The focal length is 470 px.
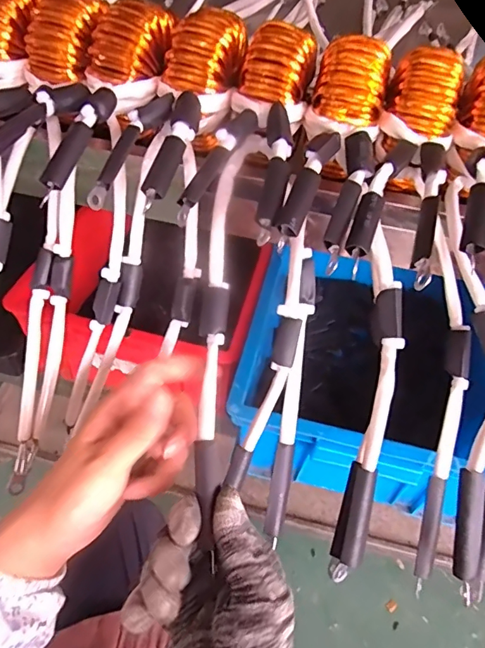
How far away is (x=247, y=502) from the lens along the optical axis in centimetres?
101.3

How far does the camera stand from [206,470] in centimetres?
28.2

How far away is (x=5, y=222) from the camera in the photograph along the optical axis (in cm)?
34.7

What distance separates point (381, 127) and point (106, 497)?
0.296 meters

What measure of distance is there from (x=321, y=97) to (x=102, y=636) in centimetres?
50.0

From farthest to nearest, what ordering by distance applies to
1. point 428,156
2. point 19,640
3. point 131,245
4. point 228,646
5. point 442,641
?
point 442,641 > point 131,245 > point 428,156 > point 19,640 > point 228,646

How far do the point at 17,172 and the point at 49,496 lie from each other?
0.804 ft

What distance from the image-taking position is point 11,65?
0.361 m

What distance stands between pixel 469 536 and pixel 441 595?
0.985 meters

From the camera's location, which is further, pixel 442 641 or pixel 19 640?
pixel 442 641

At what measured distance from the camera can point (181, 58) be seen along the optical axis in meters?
0.329

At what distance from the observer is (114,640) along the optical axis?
44.8 cm

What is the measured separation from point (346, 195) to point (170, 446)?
7.44 inches

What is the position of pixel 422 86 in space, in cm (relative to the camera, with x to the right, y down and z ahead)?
(12.1, -15.9, 31.7)

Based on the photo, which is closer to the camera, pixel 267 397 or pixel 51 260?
pixel 267 397

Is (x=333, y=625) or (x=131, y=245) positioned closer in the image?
(x=131, y=245)

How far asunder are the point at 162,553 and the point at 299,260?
193 mm

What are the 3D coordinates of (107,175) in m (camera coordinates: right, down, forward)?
(-0.084, -0.091, 0.292)

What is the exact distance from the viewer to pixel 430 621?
1.032 metres

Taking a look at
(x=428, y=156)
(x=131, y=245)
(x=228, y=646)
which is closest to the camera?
(x=228, y=646)

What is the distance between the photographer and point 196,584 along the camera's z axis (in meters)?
0.272

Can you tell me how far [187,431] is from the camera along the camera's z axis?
0.301 metres

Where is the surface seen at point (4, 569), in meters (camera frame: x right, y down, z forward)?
(-0.135, 0.139, 0.267)
